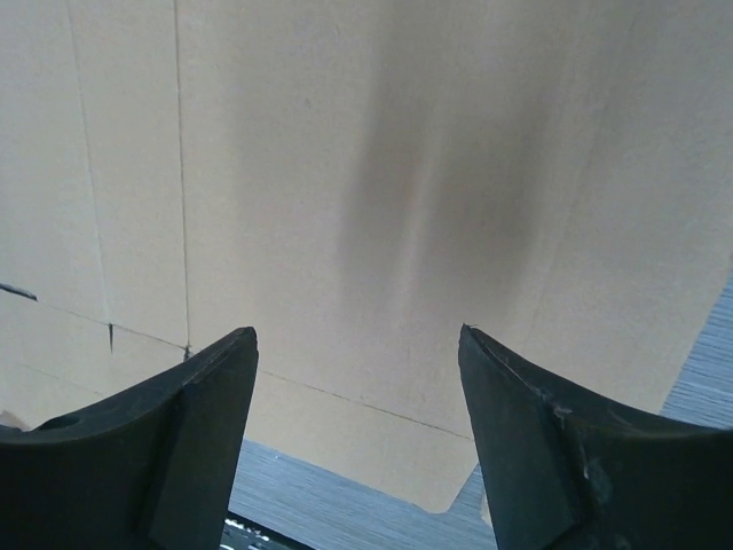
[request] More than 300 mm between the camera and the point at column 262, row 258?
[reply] No
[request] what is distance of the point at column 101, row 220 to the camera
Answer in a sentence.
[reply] It's roughly 256 mm from the lens.
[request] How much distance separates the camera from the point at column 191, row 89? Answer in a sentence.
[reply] That's 208 mm.
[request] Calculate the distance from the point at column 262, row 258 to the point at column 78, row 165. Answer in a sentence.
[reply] It's about 120 mm.
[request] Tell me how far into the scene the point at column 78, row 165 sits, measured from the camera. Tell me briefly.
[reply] 247 mm, roughly.
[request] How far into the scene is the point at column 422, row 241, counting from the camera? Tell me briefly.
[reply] Approximately 199 mm.
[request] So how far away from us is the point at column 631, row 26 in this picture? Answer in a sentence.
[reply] I'd say 148 mm.
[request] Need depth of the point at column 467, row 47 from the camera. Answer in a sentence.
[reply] It's 166 mm away.
